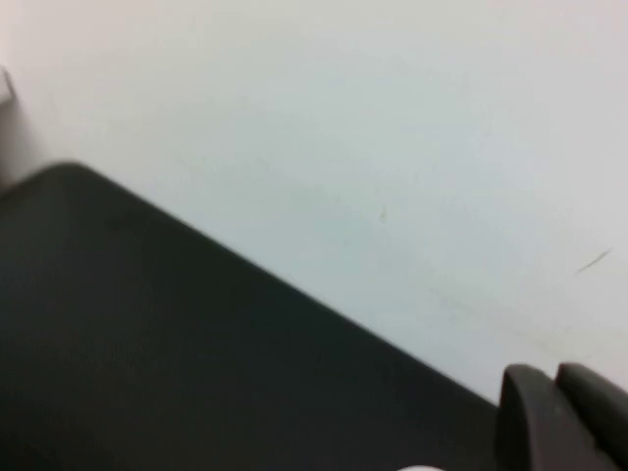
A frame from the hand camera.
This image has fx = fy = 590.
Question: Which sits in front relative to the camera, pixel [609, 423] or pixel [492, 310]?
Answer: pixel [609, 423]

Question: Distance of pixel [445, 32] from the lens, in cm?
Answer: approx. 31.8 centimetres

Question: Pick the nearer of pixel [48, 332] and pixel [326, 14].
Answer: pixel [326, 14]

